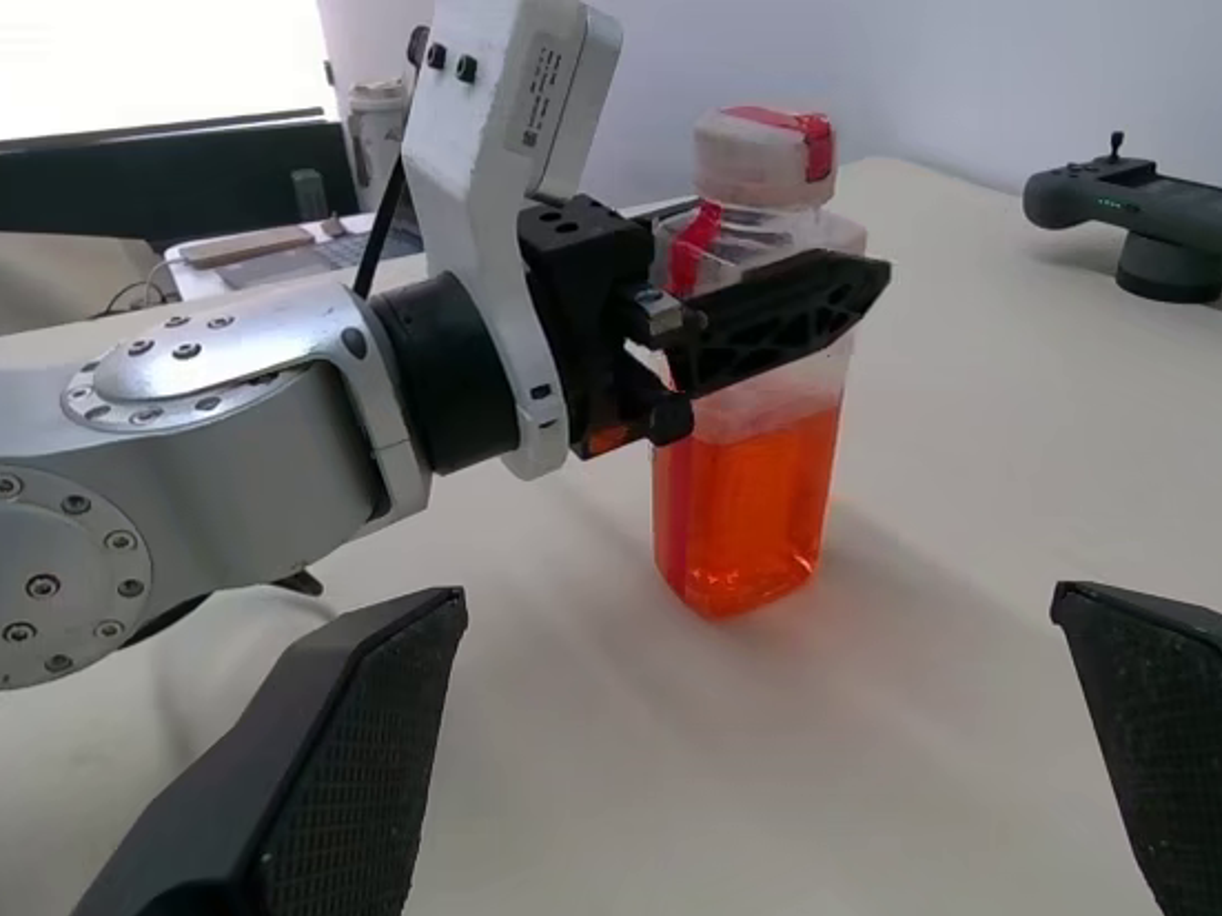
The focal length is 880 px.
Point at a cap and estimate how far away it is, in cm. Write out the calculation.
Location: (761, 156)
Endpoints: (697, 157), (834, 157)
Apparent span = 834 - 697 = 137 px
Real span ≈ 3.5 cm
Depth = focal length × real span / apparent span = 880 × 3.5 / 137 = 22.5 cm
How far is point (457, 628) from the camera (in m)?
0.101
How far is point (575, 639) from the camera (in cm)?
30.5
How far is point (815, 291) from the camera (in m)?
0.231
